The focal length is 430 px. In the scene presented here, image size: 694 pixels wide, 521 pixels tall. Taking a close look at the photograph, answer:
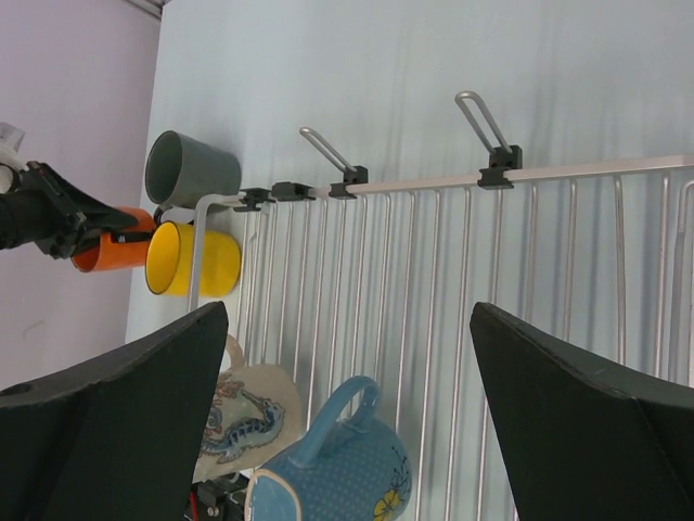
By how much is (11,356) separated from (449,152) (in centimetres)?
73.6

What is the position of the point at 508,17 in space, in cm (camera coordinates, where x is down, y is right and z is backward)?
(-20.1, 12.8, -34.3)

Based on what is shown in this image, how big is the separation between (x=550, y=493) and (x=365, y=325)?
31.8cm

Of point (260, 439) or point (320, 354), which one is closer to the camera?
point (260, 439)

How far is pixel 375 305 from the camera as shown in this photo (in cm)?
40.3

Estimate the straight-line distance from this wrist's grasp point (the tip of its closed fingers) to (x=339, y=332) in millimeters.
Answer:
283

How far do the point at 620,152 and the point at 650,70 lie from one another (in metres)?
0.056

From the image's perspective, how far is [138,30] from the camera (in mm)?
779

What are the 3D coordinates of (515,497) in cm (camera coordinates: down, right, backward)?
(6.2, 4.3, -11.1)

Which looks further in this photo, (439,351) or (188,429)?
(439,351)

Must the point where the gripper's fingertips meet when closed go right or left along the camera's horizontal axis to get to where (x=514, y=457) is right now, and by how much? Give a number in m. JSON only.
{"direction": "right", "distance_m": 0.044}

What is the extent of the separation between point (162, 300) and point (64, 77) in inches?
16.19

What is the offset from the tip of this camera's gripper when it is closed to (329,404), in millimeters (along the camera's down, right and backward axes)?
(80, -14, -141)

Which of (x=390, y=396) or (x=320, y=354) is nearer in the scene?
(x=390, y=396)

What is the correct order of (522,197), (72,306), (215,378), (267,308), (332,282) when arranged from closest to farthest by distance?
1. (215,378)
2. (522,197)
3. (332,282)
4. (267,308)
5. (72,306)

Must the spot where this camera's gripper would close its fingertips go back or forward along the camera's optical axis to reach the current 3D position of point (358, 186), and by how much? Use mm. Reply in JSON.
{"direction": "forward", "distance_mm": 193}

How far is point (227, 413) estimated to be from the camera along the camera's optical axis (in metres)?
0.339

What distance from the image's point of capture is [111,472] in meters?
0.078

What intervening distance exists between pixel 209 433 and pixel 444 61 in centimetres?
36.9

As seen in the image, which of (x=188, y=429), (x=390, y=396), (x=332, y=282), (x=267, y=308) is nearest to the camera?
(x=188, y=429)

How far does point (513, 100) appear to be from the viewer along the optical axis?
33.5cm

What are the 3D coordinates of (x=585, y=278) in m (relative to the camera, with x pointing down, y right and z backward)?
(0.010, 0.163, -0.293)

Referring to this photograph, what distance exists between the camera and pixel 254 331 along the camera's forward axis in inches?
20.06

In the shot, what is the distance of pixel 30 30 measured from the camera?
65.9 centimetres

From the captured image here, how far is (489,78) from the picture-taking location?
1.145ft

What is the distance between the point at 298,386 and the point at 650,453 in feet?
1.377

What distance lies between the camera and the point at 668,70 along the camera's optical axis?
0.894ft
